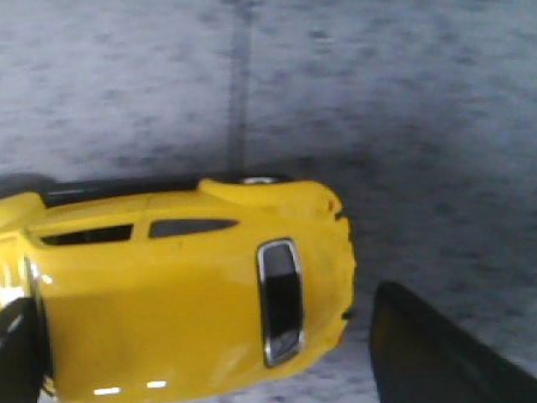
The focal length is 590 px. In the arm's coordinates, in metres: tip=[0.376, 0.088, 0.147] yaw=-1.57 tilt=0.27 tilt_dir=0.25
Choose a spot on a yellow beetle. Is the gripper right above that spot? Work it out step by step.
Yellow beetle: at (199, 287)
Spot straight below the gripper: (216, 336)
Offset right in the image: about -0.003 m
Offset up in the image: about 0.012 m
Image right, in the arm's axes = (cos(yaw), sin(yaw)) = (cos(-1.57), sin(-1.57)) = (0.001, -1.000)
Image up, in the arm's axes = (-sin(yaw), cos(yaw)) = (1.000, 0.001)
Move = offset right * image right + offset up * image up = -0.003 * (0.001, -1.000) + 0.012 * (1.000, 0.001) = (0.012, 0.003) m
New position = tip + move = (0.376, 0.088) + (0.012, 0.003) = (0.388, 0.091) m
Distance to move = sqrt(0.012^2 + 0.003^2) = 0.012 m
Lined up (within 0.02 m)? 0.012 < 0.02, so yes
